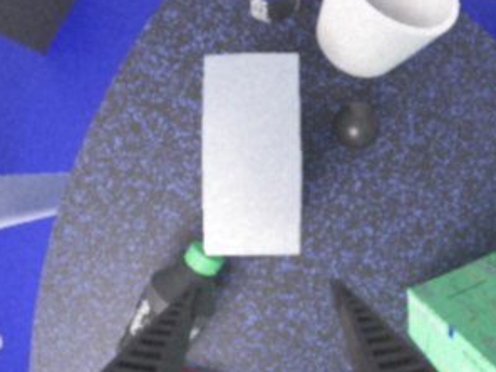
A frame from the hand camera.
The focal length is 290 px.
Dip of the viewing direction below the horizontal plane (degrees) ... 85
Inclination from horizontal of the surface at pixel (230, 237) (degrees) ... 0
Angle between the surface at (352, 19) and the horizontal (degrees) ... 89
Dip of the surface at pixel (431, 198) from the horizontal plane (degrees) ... 0
